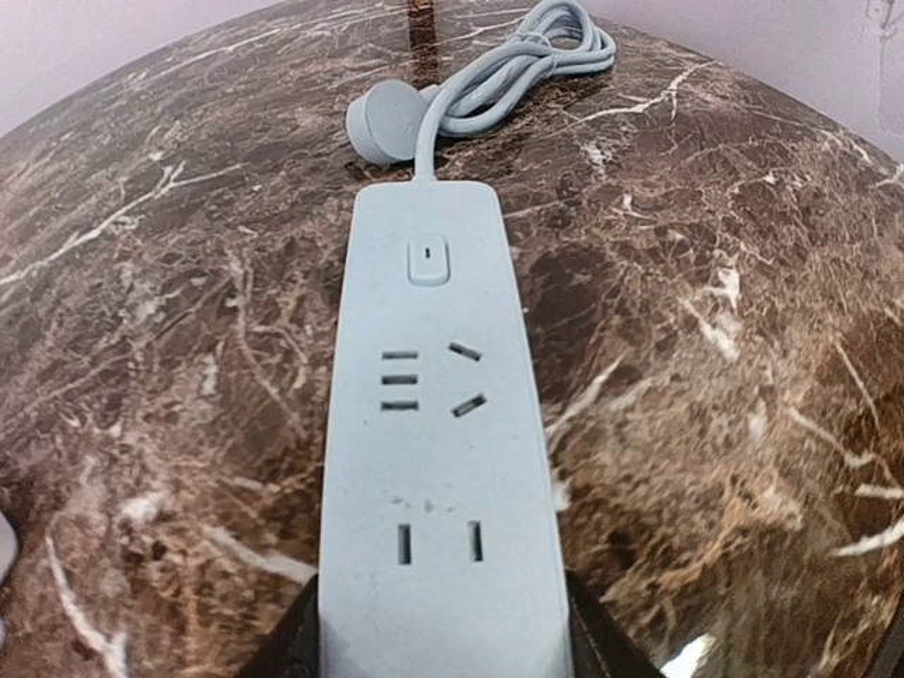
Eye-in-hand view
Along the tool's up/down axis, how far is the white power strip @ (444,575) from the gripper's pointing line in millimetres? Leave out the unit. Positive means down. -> -18
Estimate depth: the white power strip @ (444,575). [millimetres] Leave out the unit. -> 78
